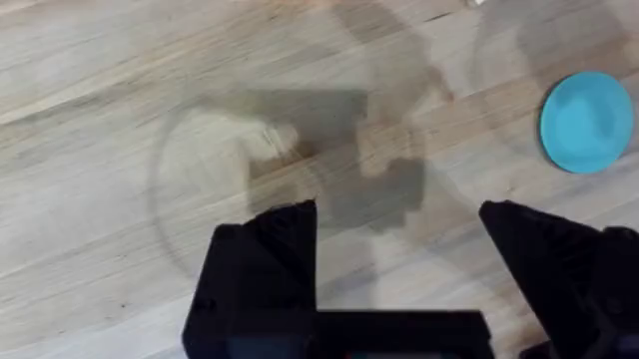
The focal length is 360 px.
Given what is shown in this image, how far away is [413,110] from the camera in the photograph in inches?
15.58

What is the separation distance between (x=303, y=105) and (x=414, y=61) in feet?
0.42

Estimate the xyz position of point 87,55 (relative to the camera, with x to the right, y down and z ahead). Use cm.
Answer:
(-22.3, -12.4, 35.4)

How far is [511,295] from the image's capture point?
17.09 inches

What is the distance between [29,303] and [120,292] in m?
0.09

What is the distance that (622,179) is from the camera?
434 mm

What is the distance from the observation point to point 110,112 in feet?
1.19

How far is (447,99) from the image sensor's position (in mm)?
399

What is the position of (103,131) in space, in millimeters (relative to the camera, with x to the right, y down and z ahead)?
(-213, -52, 363)

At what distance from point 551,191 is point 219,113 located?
1.270 ft

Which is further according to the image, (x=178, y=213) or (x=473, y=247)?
(x=473, y=247)

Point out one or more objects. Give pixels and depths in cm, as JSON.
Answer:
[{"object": "turquoise plate", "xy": [589, 123], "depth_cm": 41.5}]

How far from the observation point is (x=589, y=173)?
42.7 cm

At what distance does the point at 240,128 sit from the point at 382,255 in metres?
0.21

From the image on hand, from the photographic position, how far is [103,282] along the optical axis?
0.38 m

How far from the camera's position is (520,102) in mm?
408
